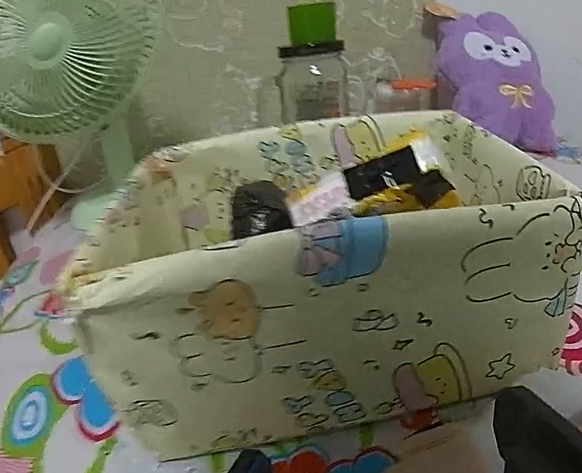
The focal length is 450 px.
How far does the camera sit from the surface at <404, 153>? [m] 0.189 m
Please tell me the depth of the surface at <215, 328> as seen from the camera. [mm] 145 mm
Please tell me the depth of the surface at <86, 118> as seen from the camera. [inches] 15.9 in
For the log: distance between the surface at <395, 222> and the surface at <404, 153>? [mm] 65 mm
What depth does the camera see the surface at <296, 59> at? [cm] 45.5 cm
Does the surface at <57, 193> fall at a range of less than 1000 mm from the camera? yep
